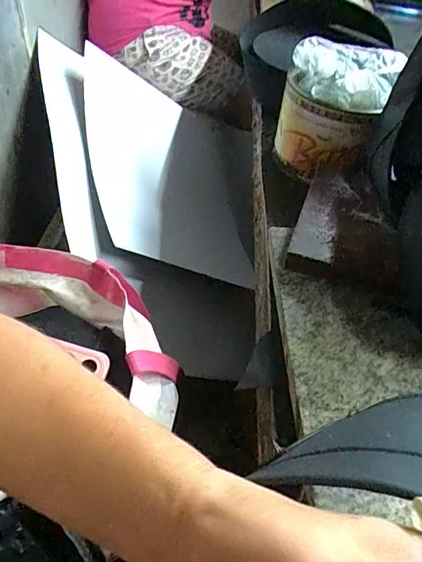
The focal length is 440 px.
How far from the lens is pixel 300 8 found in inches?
28.07

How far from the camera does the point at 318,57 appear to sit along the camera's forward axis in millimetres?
511

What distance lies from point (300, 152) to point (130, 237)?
0.584 meters

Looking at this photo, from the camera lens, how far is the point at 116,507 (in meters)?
0.180

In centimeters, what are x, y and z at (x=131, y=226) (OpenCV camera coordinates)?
(-18.3, -12.7, 101.7)

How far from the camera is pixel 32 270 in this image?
18.99 inches

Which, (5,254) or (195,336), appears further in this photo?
(195,336)

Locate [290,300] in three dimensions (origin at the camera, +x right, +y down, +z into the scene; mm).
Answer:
(71, 18, 391)

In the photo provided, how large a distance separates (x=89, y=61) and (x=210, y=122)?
0.366 metres

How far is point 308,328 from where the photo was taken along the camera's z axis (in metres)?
0.375

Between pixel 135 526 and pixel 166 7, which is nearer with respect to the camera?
pixel 135 526

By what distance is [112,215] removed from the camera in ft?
3.267

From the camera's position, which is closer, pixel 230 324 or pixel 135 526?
pixel 135 526

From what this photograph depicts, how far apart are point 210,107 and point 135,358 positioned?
0.927 metres

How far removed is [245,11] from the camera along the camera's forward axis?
46.28 inches

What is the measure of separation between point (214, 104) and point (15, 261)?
0.844 m

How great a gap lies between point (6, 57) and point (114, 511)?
2.822 feet

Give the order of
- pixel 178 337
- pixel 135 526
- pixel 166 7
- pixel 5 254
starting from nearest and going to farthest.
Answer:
pixel 135 526, pixel 5 254, pixel 178 337, pixel 166 7

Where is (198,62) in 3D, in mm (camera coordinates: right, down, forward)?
(-31, -552, 1111)

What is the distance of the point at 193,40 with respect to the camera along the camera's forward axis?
1.095 metres

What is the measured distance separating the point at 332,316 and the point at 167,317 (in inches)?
17.01

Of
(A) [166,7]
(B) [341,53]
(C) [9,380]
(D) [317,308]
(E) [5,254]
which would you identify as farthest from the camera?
(A) [166,7]

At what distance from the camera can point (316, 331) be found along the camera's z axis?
0.374 m
